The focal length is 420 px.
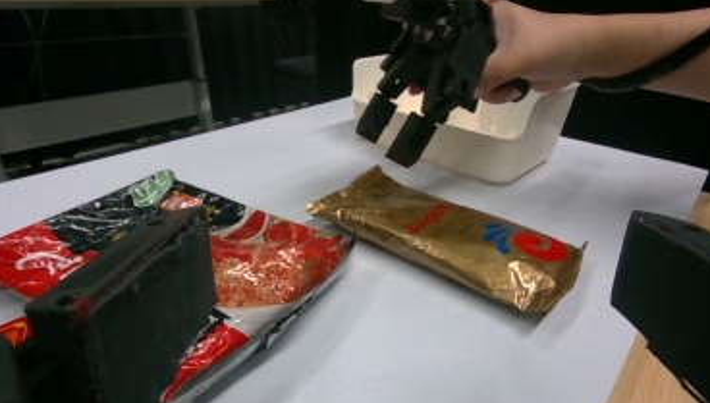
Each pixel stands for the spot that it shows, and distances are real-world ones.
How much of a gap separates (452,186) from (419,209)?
0.356 feet

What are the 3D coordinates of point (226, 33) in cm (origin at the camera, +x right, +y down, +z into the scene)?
(-67.5, -88.7, 226.4)

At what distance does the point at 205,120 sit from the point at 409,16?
174.7cm

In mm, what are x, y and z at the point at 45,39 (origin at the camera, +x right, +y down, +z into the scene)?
(-1128, -591, 1588)

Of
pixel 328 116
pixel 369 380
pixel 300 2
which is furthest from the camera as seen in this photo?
pixel 300 2

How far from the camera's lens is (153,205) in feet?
1.097

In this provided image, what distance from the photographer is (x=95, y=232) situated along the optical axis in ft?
0.972

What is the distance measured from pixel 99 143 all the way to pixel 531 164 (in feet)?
7.111

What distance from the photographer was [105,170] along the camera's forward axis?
1.434 feet

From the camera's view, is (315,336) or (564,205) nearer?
(315,336)

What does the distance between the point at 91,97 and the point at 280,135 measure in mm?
1402

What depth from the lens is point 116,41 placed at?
173.4 cm

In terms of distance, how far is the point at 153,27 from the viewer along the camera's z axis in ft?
5.897

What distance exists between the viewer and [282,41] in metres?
2.414

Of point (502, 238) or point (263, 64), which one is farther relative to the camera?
point (263, 64)

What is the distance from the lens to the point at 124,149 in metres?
2.133

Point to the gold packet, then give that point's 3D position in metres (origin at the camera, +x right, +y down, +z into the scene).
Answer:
(448,234), at (0.067, 0.024, 0.296)

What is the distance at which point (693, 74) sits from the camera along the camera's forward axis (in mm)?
296
